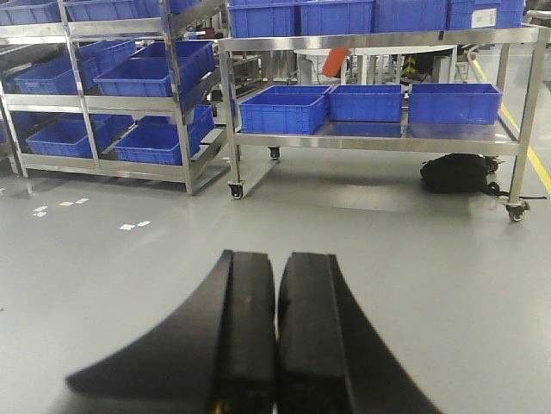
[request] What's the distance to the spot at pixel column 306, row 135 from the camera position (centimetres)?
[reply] approx. 219.9 centimetres
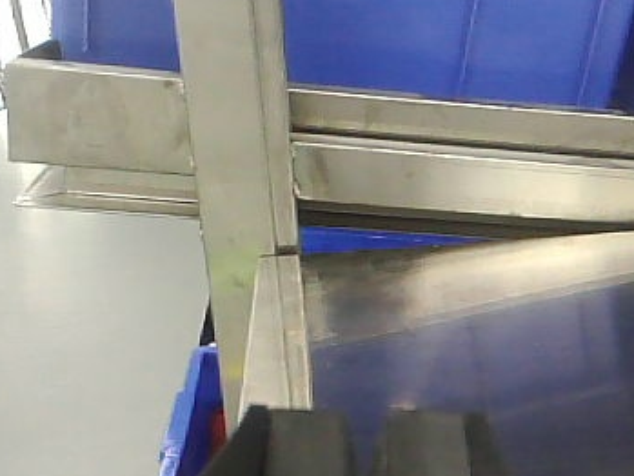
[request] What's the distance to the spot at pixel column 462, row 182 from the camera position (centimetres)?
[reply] approx. 59.6 centimetres
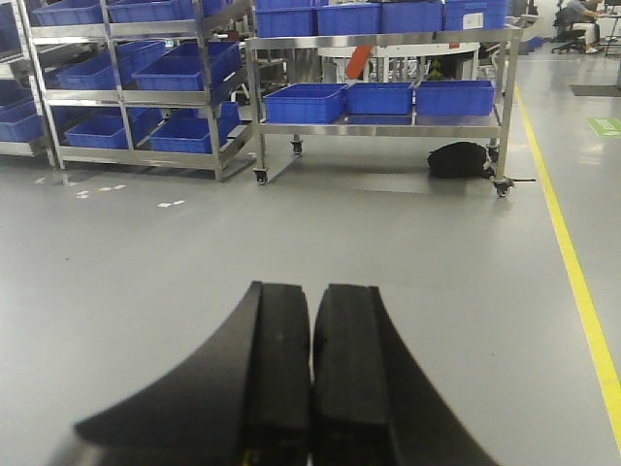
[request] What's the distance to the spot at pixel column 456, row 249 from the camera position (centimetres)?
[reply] approx. 206.6 centimetres
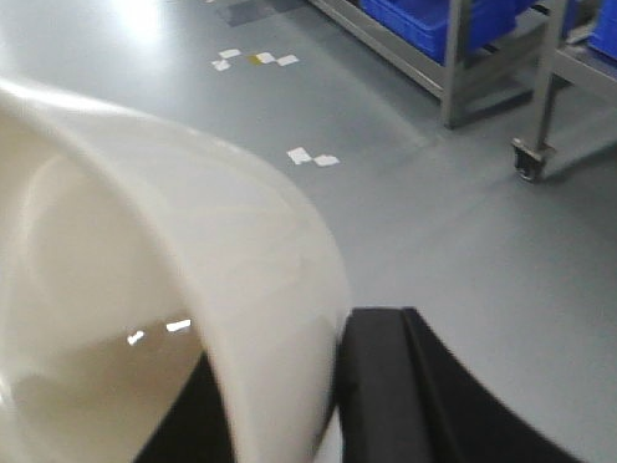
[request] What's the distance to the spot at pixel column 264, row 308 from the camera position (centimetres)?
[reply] approx. 9.8 centimetres
